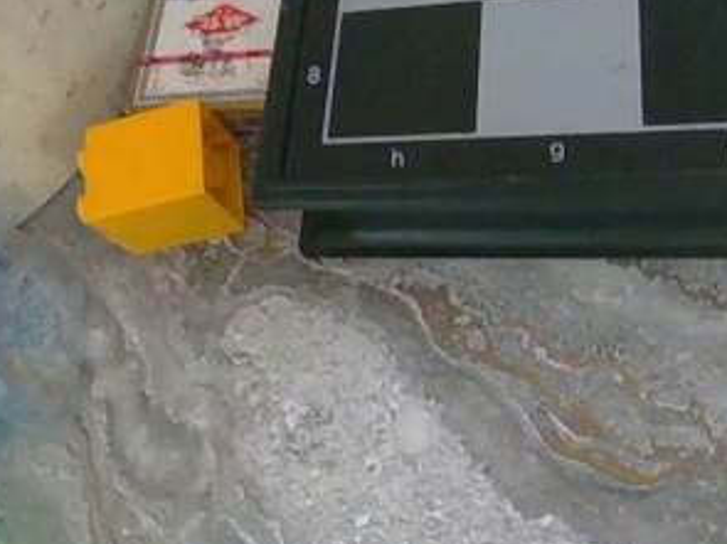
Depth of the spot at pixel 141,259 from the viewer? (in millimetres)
The camera is 304 mm from the spot at pixel 141,259.
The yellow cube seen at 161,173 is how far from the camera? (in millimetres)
Depth: 274 mm.
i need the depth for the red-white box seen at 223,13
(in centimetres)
It's about 30.3 cm away.
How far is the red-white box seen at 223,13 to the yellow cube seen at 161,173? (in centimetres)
approx 6.4 cm
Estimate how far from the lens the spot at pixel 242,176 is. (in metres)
About 0.300 m.
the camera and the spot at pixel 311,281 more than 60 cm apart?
Nope.
